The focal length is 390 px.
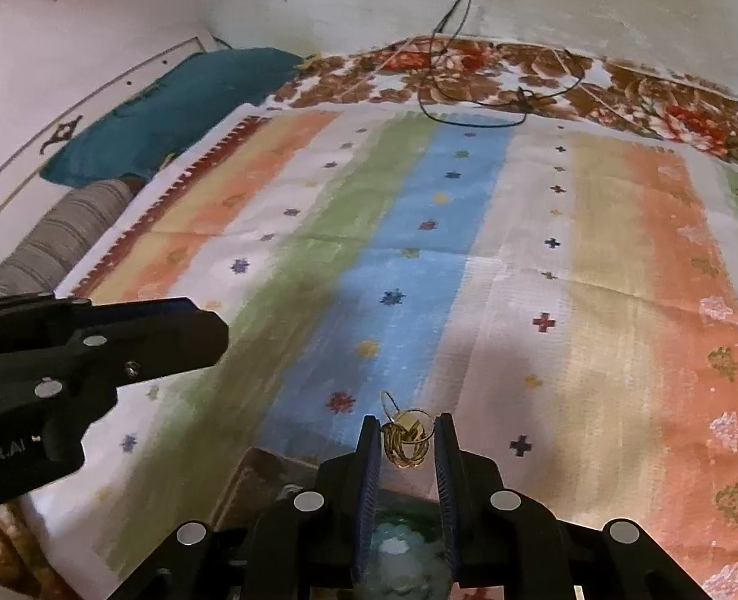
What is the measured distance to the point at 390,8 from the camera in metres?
0.80

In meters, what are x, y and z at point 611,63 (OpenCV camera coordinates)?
(0.520, -0.560, 0.625)

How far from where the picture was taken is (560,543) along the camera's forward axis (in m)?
0.06

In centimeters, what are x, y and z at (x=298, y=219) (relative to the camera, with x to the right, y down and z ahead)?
(-9.1, -10.5, 48.6)

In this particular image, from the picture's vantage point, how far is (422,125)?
0.62 m

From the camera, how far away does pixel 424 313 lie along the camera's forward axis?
1.134 feet

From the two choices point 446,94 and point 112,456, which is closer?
point 112,456

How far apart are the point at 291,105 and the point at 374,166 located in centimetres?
43.5

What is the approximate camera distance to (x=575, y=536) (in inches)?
2.42

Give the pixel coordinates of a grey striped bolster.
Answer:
(51, 241)

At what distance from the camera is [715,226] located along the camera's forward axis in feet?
1.17

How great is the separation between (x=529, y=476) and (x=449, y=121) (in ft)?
1.94

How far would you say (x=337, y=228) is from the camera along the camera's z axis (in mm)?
459

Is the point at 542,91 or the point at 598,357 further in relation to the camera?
the point at 542,91

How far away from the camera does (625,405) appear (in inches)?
9.60

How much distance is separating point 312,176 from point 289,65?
1.953 feet

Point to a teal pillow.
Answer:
(164, 110)

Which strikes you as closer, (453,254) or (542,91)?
(453,254)

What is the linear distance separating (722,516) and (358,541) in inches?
11.65
